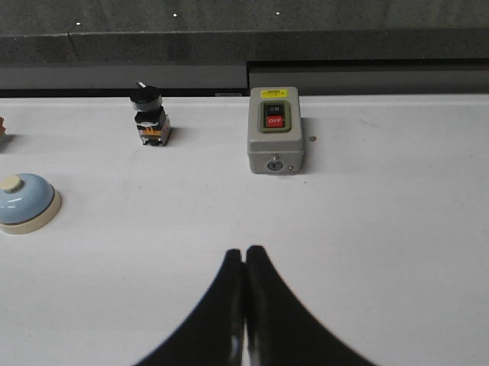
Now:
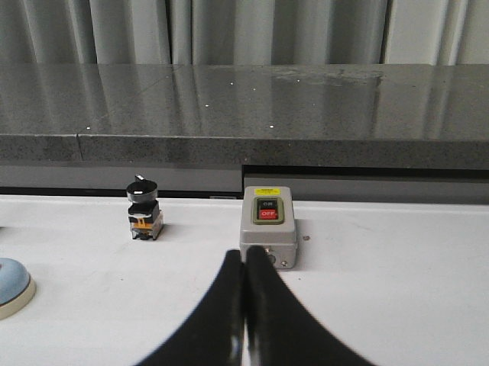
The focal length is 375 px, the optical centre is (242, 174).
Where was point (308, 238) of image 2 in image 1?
[314, 138]
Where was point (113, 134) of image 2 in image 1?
[106, 31]
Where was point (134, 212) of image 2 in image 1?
[141, 120]
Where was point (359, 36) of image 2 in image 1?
out of view
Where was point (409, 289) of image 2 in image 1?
[409, 188]
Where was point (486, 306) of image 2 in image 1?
[479, 203]
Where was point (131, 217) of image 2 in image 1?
[138, 126]
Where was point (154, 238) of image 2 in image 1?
[164, 143]
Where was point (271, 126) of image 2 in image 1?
[277, 13]
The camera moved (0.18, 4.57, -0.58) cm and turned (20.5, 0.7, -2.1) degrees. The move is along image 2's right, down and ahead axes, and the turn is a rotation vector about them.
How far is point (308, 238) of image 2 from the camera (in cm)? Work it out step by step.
Match in image 1: (314, 138)
Lens distortion: small
Without the rotation = (314, 138) rotated by (-20.5, -0.7, 2.1) degrees = (310, 277)
Parallax in y = 277 − 238 = 39 px
Pixels from centre = 277 − 174 = 103 px
Depth = (focal length × move down − pixels from centre × move ahead) / parallax = (375 × 4.57 − 103 × (-0.58)) / 39 = (1713.75 − (-59.74)) / 39 = 1773.49 / 39 = 45.5 cm
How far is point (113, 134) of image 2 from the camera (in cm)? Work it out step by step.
Match in image 1: (106, 31)
Lens distortion: small
Without the rotation = (106, 31) rotated by (-20.5, -0.7, 2.1) degrees = (113, 167)
Parallax in y = 167 − 134 = 33 px
Pixels from centre = 167 − 174 = -7 px
Depth = (focal length × move down − pixels from centre × move ahead) / parallax = (375 × 4.57 − (-7) × (-0.58)) / 33 = (1713.75 − 4.06) / 33 = 1709.69 / 33 = 51.8 cm
